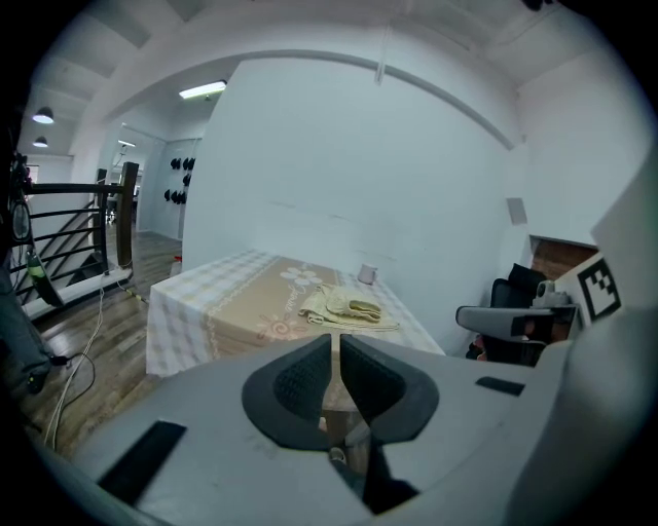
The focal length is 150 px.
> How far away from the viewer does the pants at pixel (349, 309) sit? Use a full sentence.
The image puts the pants at pixel (349, 309) at a depth of 0.369 m.
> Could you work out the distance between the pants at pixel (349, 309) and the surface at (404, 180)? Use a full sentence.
As the crow flies, the pants at pixel (349, 309) to the surface at (404, 180) is 0.790 m.
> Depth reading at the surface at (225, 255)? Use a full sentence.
Measured from the camera, the surface at (225, 255) is 0.842 m away.
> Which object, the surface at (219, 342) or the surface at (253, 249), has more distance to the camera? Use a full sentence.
Comparing the surface at (253, 249) and the surface at (219, 342), the more distant object is the surface at (253, 249).
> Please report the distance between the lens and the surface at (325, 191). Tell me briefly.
The surface at (325, 191) sits 0.779 m from the camera.
